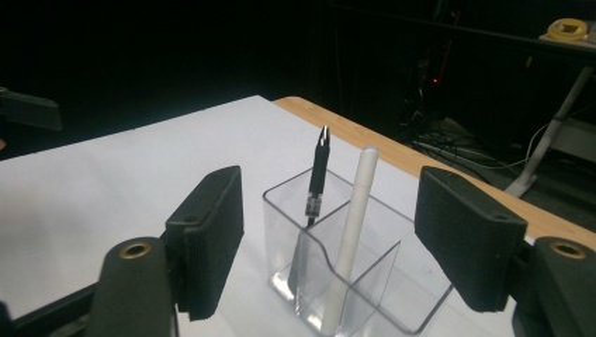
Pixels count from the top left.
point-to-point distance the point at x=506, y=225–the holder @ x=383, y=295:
20.2 cm
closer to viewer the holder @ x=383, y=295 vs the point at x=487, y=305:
the point at x=487, y=305
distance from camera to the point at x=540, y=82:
140.4 cm
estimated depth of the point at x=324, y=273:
19.4 cm
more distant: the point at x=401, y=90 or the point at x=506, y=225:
the point at x=401, y=90
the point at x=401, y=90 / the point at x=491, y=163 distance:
72.5 cm
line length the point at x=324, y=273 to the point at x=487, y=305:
13.0 cm
